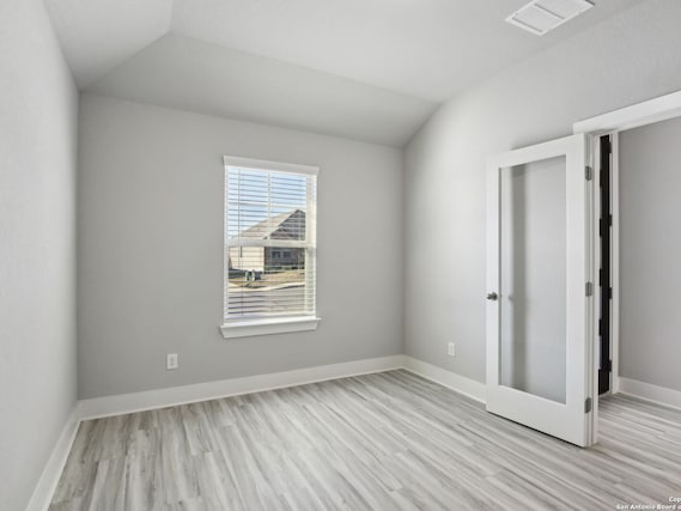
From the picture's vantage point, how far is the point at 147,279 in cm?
327

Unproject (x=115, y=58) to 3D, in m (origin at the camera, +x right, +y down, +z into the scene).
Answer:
(-1.55, -1.36, 2.79)

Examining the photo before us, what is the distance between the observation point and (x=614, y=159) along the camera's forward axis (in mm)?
3802

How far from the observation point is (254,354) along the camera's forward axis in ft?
12.1

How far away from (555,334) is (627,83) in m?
1.70

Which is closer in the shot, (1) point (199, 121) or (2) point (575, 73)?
(2) point (575, 73)

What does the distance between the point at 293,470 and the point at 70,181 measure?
7.79ft

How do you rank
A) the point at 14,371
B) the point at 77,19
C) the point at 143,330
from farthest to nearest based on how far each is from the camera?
the point at 143,330, the point at 77,19, the point at 14,371

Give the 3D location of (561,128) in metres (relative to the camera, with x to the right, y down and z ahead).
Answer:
(1.60, -0.91, 2.96)

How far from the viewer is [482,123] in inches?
141

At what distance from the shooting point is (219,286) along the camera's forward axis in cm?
357

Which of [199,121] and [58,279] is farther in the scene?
[199,121]

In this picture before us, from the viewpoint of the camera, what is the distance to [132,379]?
319cm

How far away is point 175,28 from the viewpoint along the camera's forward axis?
2768 millimetres

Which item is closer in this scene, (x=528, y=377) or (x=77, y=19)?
(x=77, y=19)

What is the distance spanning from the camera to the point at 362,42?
3016 mm

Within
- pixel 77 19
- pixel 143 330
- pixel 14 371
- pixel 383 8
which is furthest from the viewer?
pixel 143 330

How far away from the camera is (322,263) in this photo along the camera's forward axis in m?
4.10

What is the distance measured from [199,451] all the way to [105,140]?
93.5 inches

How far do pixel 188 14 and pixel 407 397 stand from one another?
3359 mm

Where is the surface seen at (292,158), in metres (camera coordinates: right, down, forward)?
(-0.46, -0.93, 3.93)

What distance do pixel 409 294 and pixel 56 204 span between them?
10.8ft

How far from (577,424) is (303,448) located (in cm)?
179
